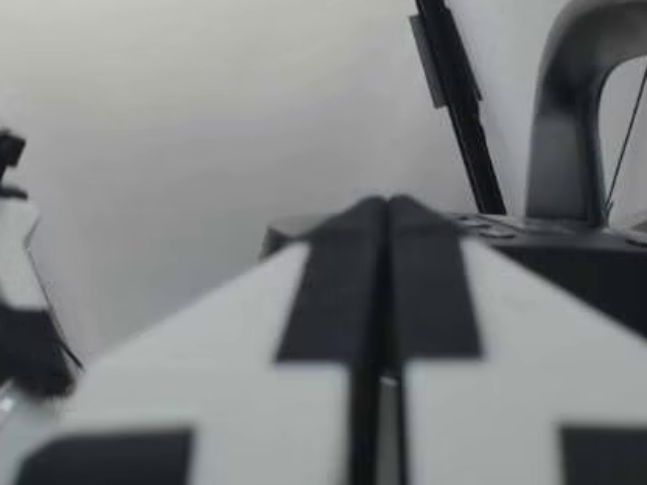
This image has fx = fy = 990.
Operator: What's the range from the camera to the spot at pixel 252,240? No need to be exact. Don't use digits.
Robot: Eighty-eight centimetres.
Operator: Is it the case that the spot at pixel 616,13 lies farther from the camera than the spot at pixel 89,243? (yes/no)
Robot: No.
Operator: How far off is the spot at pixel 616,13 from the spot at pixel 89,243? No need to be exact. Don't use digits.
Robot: Sixty-eight centimetres.
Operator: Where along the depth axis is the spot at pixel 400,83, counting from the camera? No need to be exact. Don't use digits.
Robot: Eighty-six centimetres.
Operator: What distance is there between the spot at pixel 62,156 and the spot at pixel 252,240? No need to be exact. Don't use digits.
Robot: Eighteen centimetres.
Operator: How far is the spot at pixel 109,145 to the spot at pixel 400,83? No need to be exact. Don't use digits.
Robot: Twenty-six centimetres.
